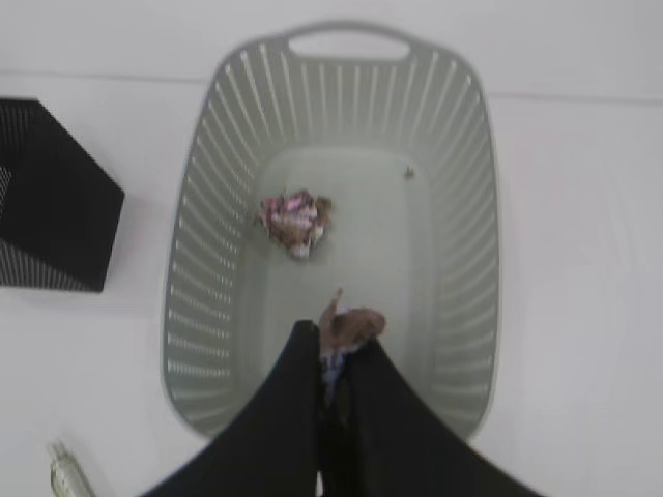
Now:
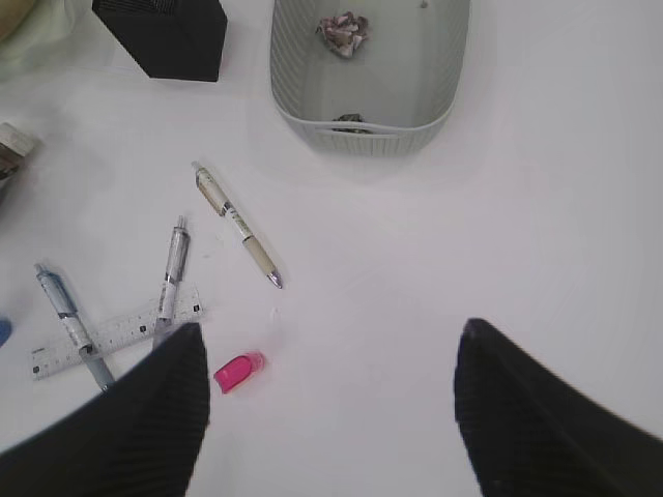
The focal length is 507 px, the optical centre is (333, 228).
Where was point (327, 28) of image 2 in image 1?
[272, 215]
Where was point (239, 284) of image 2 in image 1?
out of view
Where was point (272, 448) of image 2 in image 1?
out of view
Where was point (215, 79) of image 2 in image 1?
[100, 287]
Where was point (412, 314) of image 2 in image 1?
out of view
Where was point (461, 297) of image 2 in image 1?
out of view
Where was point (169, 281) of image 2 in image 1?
out of view
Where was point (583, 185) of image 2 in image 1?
out of view
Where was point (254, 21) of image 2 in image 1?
[165, 197]
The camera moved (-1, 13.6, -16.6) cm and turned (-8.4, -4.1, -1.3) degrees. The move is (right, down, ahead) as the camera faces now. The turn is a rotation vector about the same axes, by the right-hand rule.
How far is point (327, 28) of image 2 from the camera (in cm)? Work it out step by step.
In image 1: (272, 215)
Lens distortion: small
With the camera's turn undone = (272, 215) rotated by (8.4, 4.1, 1.3) degrees = (309, 139)
Shift in y = 139 - 28 = 111 px
Pixels from centre = 139 - 228 = -89 px
Depth = (focal length * move down - pixels from centre * move ahead) / shift = (507 * 13.6 - (-89) * (-16.6)) / 111 = (6895.2 - 1477.4) / 111 = 5417.8 / 111 = 48.8 cm
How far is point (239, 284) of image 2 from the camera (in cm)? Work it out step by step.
In image 1: out of view, so can't triangulate
Depth ~ 46.3 cm
